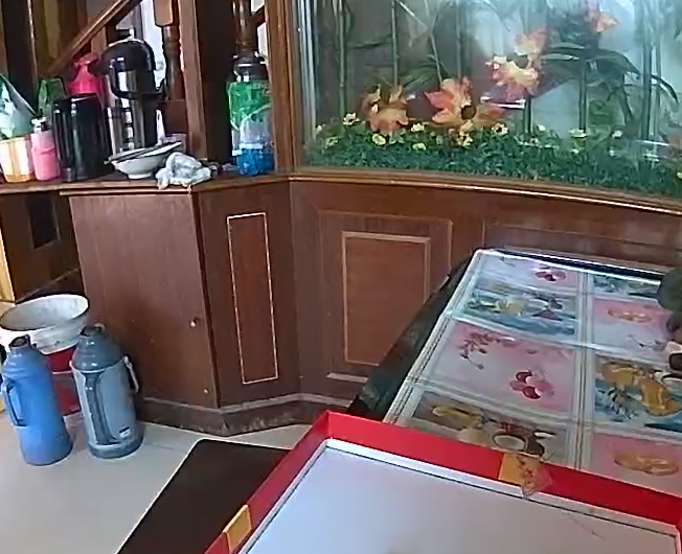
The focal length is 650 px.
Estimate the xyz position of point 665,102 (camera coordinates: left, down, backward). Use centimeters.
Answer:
(-74.9, -42.6, -132.1)

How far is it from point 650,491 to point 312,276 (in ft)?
4.346

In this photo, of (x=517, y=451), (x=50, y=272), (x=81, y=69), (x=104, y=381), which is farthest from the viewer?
(x=50, y=272)

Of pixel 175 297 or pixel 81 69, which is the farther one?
pixel 81 69

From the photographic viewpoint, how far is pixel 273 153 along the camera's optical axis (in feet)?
5.112

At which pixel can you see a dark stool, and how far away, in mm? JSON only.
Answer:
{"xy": [183, 524], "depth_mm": 722}

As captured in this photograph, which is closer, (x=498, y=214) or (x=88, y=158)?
(x=498, y=214)

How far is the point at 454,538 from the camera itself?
1.115 feet

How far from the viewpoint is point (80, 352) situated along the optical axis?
1.557 metres

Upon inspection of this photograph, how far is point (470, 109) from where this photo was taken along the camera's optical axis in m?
1.434

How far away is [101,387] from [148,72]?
894 mm

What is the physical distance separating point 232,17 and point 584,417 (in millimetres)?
1475

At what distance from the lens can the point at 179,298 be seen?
5.234 feet

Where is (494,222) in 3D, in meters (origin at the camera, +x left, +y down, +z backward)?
(-0.348, -0.131, -1.439)

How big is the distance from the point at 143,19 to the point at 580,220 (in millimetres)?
1404

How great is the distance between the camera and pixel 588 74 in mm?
1356

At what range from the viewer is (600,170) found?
139.8 centimetres

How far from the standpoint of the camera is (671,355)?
1.831ft
